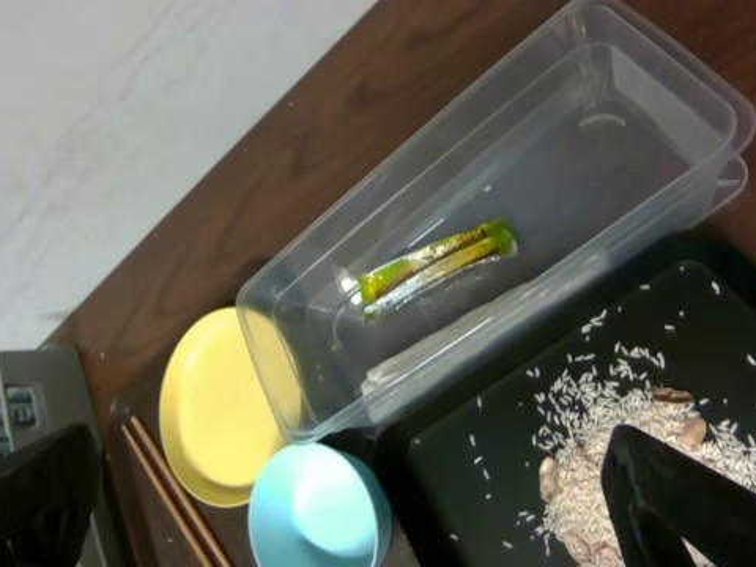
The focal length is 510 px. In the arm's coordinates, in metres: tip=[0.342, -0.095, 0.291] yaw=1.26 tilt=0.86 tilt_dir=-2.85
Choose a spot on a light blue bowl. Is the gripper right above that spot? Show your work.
Light blue bowl: at (320, 512)
Spot straight below the gripper: (593, 425)
Error right in the image ≈ -0.216 m
Error up in the image ≈ -0.074 m
Image right, in the arm's axes = (cos(yaw), sin(yaw)) = (cos(1.26), sin(1.26)) = (0.306, 0.952)
Image up, in the arm's axes = (-sin(yaw), cos(yaw)) = (-0.952, 0.306)
Move = error right · image right + error up · image up = -0.216 · (0.306, 0.952) + (-0.074) · (-0.952, 0.306) = (0.004, -0.228) m
Target = tip + move = (0.342, -0.095) + (0.004, -0.228) = (0.346, -0.323) m
Distance to move = √(0.004² + (-0.228)²) = 0.228 m
Lined up (within 0.02 m)? 0.228 ≥ 0.02, so no
